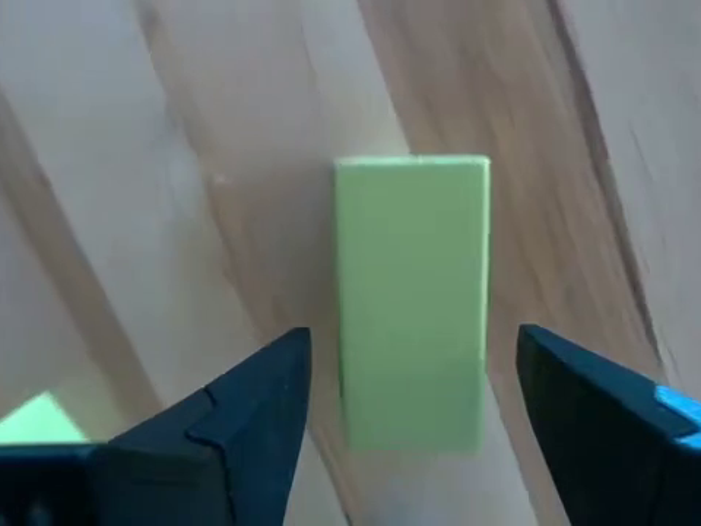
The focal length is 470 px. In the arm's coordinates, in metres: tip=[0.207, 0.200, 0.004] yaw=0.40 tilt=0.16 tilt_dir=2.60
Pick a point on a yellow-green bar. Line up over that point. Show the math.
Yellow-green bar: pixel (412, 300)
Going straight down, the gripper lands at: (418, 345)
Gap right in the picture ≈ -0.001 m
Gap up in the picture ≈ 0.015 m
Picture right, in the arm's axes = (cos(yaw), sin(yaw)) = (cos(0.40), sin(0.40)) = (0.921, 0.389)
Picture up, in the arm's axes = (-sin(yaw), cos(yaw)) = (-0.389, 0.921)
Move = gap right * picture right + gap up * picture up = -0.001 * (0.921, 0.389) + 0.015 * (-0.389, 0.921) = (-0.007, 0.013) m
Target = tip + move = (0.207, 0.200) + (-0.007, 0.013) = (0.200, 0.213) m
Length of the move = sqrt((-0.007)^2 + 0.013^2) = 0.015 m
Lined up to begin with (within 0.02 m)? 0.015 < 0.02, so yes
